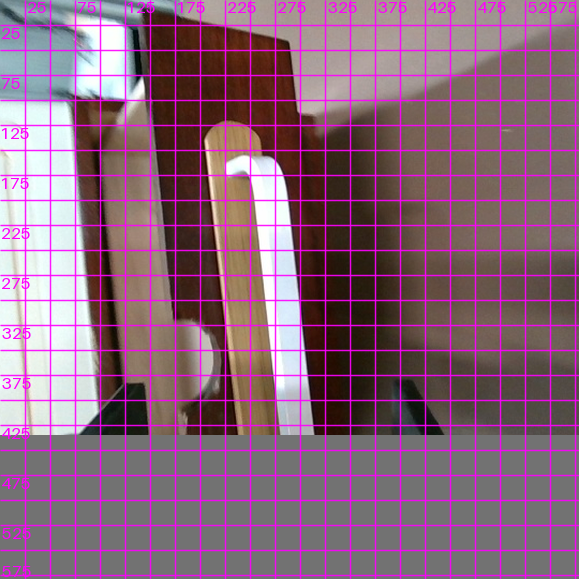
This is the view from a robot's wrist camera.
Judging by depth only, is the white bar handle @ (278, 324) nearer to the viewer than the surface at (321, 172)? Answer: yes
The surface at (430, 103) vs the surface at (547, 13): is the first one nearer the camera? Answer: no
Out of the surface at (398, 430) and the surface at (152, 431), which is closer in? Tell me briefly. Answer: The surface at (398, 430), I think.
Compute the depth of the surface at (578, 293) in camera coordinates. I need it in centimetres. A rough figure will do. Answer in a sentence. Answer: I'd say 20 centimeters.
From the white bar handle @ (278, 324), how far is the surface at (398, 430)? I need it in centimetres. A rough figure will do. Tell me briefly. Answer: roughly 6 centimeters
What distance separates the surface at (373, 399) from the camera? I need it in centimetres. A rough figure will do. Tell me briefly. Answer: Looks like 34 centimeters.
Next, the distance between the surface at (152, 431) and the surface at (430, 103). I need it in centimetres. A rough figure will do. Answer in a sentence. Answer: My estimate is 31 centimeters.
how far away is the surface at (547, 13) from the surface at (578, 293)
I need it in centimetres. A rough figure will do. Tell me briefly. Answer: Estimated: 14 centimeters.
